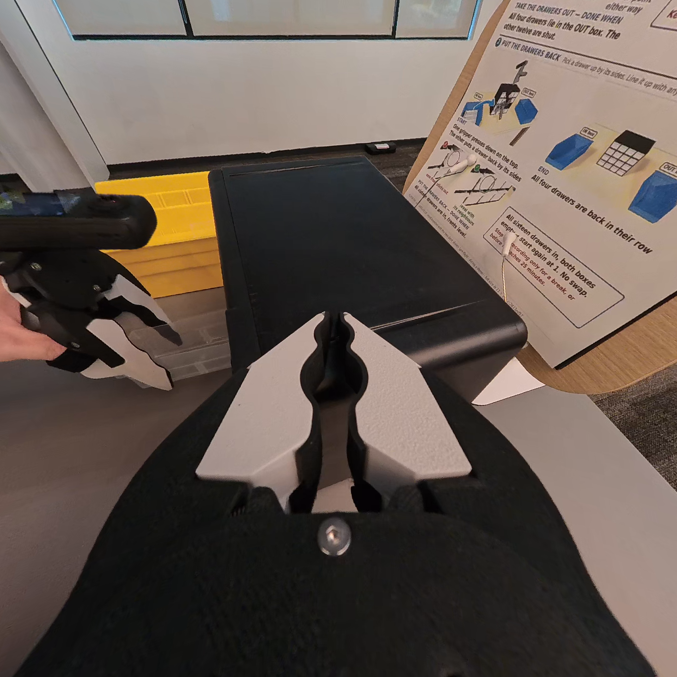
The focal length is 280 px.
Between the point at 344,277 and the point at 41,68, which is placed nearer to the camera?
the point at 344,277

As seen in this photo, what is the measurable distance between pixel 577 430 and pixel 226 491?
0.43 meters

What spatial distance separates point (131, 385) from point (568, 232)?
0.49 meters

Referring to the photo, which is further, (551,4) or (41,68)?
(41,68)

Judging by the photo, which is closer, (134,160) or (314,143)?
(134,160)

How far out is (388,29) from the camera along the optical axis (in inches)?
89.19

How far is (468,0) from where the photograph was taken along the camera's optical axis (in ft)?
7.52

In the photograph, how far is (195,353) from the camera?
12.81 inches

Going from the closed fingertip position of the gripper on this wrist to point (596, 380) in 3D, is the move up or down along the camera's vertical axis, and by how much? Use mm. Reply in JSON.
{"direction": "down", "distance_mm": 45}

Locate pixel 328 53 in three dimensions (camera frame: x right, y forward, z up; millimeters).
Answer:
(-76, 2221, 2227)

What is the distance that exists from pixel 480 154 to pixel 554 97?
0.07 meters

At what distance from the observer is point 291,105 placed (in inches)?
93.86

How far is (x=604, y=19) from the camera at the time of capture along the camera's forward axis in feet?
0.67

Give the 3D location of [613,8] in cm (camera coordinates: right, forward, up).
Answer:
(19.5, 20.1, 23.4)

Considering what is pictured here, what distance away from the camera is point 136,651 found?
3.8 cm

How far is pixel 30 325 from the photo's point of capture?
0.758 ft

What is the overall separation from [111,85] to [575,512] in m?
3.16

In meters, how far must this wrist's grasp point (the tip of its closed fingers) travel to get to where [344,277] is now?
0.04

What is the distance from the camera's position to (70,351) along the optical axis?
0.761 ft

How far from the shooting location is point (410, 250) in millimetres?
202

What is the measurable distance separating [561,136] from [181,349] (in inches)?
16.62

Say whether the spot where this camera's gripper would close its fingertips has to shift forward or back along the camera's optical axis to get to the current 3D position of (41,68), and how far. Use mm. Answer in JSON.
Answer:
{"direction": "forward", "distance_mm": 1595}

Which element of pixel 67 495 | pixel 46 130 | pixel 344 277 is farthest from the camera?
pixel 46 130

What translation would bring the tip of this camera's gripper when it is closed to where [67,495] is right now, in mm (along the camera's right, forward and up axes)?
(-273, 135, -172)

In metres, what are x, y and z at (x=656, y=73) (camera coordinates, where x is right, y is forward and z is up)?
(0.205, 0.183, 0.170)

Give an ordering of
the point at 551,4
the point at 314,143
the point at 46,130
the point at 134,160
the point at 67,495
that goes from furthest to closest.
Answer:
the point at 314,143, the point at 134,160, the point at 46,130, the point at 67,495, the point at 551,4

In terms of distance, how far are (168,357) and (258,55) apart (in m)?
2.80
